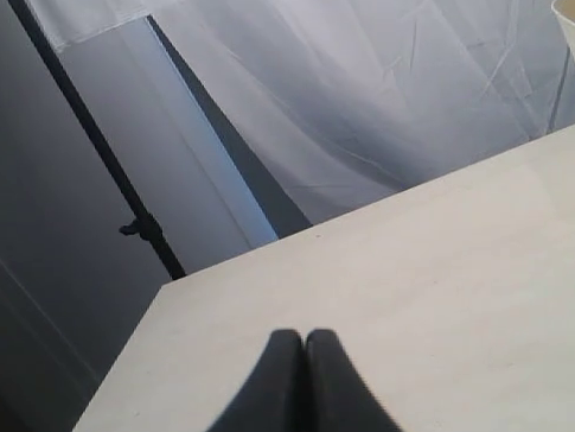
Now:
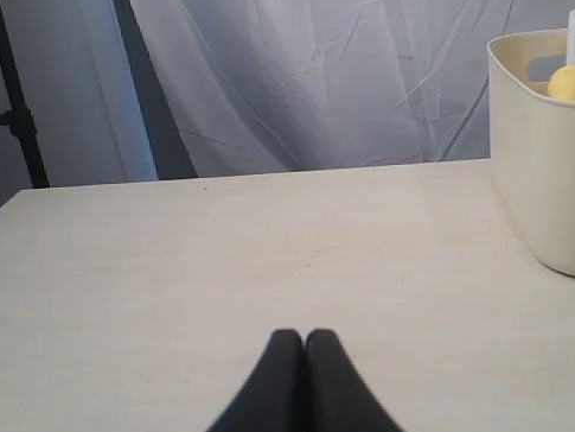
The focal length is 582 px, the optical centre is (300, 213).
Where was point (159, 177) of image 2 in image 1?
[278, 236]
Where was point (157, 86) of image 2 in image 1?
[251, 154]
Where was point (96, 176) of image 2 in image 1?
[224, 252]
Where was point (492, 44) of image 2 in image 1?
[556, 3]
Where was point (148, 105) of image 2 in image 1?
[249, 174]
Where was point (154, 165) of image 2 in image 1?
[271, 227]
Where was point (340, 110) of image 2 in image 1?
[427, 119]
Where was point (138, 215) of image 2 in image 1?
[265, 279]
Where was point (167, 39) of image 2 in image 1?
[247, 110]
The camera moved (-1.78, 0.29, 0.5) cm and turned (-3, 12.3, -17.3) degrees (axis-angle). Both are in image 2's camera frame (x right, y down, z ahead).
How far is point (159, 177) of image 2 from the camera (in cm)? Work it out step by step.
In image 1: (278, 236)
Lens distortion: small
Corrected for the turn = (278, 236) rotated by (3, -12.3, 17.3) degrees = (150, 179)
Disparity in x = 150 - 159 = -9 px, too small to triangulate
Estimated depth ≈ 108.4 cm
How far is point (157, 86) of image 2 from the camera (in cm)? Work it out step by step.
In image 1: (251, 154)
Lens distortion: small
Corrected for the turn = (251, 154) rotated by (3, -12.3, 17.3) degrees = (148, 89)
Disparity in x = 148 - 157 = -9 px, too small to triangulate
Estimated depth ≈ 98.4 cm
